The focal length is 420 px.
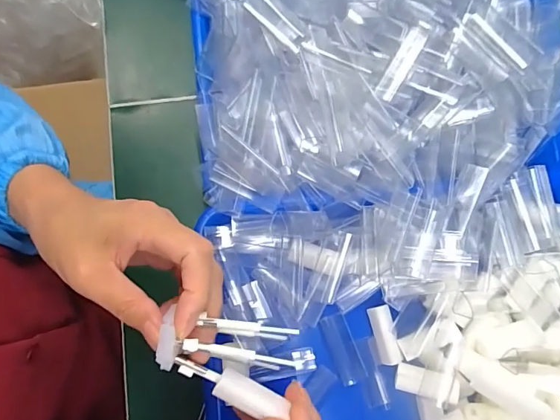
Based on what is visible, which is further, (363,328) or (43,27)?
(43,27)

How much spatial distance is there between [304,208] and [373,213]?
0.05m

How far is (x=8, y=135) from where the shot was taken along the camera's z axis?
0.883ft

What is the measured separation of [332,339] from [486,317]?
11.8cm

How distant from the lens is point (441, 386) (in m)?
0.32

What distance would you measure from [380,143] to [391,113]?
0.02m

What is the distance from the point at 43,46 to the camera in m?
0.62

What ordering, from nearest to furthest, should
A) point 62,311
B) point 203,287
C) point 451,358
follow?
point 203,287, point 62,311, point 451,358

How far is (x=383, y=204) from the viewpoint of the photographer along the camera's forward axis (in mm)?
317

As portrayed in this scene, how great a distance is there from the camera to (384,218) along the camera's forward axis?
1.048 feet

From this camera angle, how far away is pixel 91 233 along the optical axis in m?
0.23

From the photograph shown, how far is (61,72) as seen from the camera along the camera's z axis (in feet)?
2.30

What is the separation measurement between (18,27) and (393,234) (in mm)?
603

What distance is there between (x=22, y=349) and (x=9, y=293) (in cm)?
3.5

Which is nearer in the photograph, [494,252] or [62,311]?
[62,311]

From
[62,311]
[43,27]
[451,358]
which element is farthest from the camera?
[43,27]

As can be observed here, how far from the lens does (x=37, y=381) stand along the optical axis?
262 mm

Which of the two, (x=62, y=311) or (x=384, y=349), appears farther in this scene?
(x=384, y=349)

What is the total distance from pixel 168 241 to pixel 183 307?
0.04 meters

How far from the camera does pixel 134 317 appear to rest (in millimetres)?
232

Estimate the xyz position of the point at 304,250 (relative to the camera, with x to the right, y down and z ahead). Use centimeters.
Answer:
(2.0, 3.4, 34.7)

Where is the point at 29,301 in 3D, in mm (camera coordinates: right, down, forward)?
(-163, 60, 262)

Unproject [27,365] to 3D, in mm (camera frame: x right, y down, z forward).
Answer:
(-159, 98, 251)
